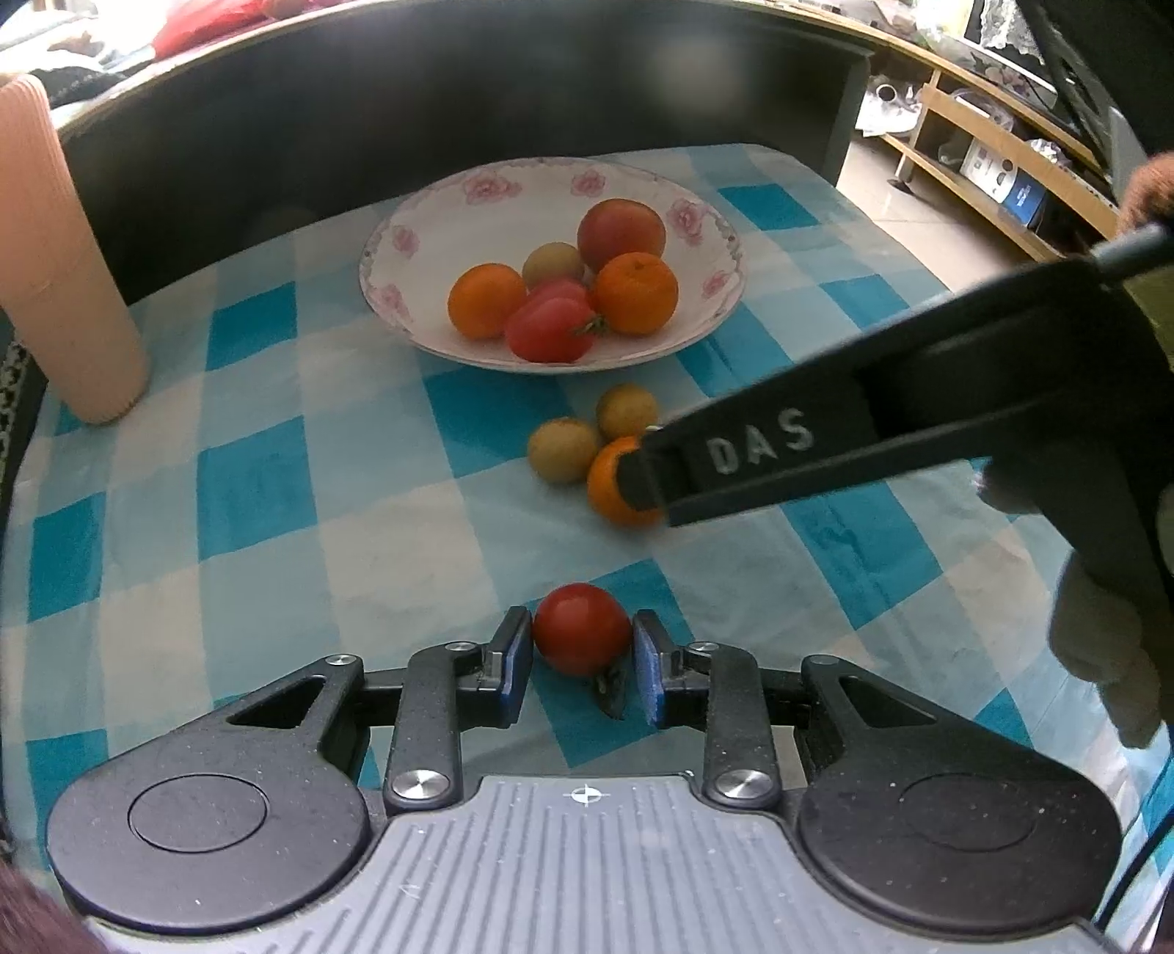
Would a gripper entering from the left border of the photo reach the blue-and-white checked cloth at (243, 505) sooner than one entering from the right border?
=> yes
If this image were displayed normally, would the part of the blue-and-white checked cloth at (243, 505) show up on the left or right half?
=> left
